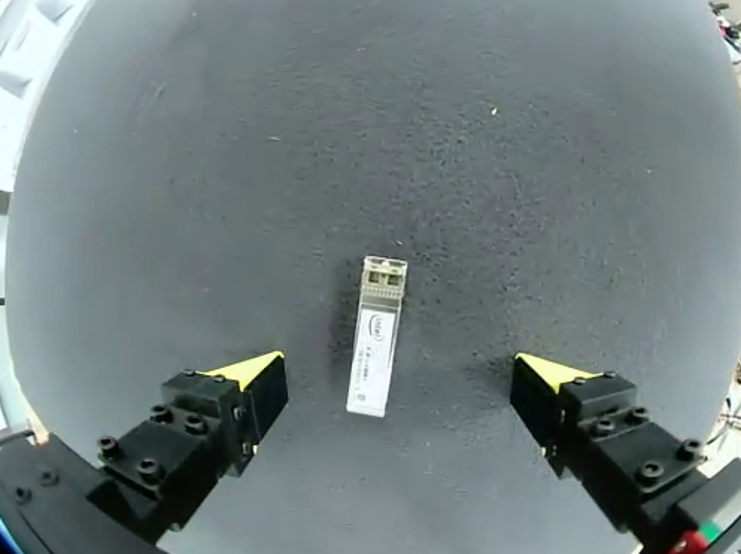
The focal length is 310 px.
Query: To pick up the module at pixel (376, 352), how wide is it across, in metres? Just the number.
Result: 0.014
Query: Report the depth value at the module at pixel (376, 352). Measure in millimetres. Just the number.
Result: 102
